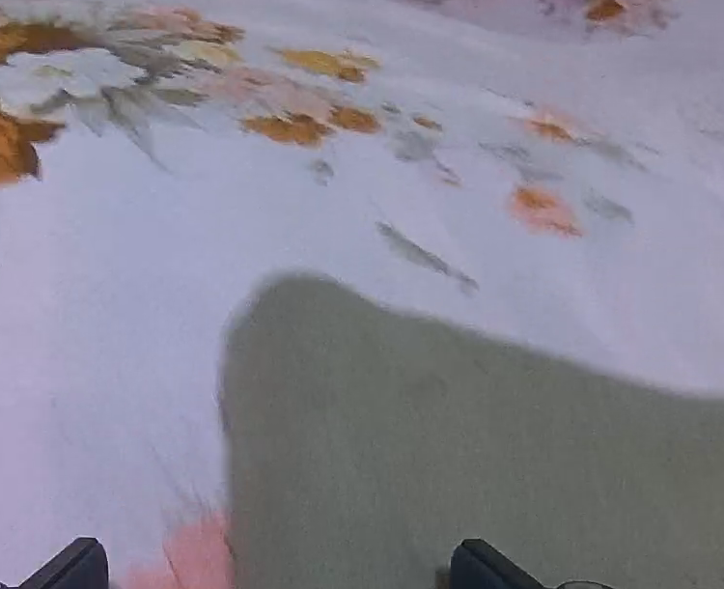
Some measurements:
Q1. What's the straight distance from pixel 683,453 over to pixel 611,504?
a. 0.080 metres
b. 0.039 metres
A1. b. 0.039 metres

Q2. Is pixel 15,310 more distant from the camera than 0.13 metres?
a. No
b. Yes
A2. b. Yes

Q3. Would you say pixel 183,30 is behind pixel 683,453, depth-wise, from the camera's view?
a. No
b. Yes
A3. b. Yes

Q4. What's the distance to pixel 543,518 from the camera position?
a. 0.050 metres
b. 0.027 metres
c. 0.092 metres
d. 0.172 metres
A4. d. 0.172 metres

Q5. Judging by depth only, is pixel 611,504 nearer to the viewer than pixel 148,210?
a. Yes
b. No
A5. a. Yes

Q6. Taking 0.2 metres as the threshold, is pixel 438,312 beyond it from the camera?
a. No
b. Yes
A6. b. Yes

